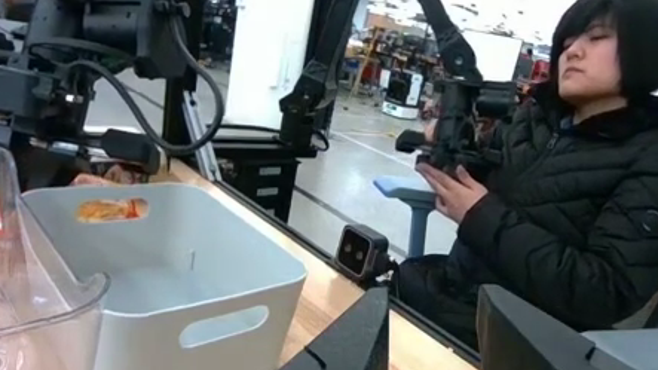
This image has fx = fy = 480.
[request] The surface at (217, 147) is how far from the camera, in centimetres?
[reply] I'd say 81.8 cm.
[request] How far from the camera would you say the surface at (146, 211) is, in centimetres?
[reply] Estimated at 45.6 cm.
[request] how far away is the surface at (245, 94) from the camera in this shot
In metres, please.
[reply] 3.551 m, roughly.
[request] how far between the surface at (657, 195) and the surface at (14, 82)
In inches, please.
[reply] Roughly 25.1 in.
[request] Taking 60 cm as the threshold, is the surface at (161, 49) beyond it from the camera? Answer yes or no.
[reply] No
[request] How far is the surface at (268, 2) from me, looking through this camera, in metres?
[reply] The camera is 3.399 m from the surface at (268, 2).
